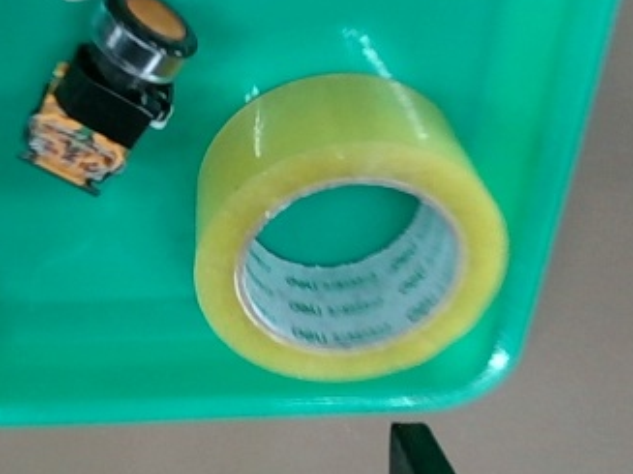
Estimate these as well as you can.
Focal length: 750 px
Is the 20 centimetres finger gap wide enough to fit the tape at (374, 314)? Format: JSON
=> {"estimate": true}
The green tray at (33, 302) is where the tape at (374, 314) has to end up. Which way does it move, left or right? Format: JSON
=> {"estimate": "left"}
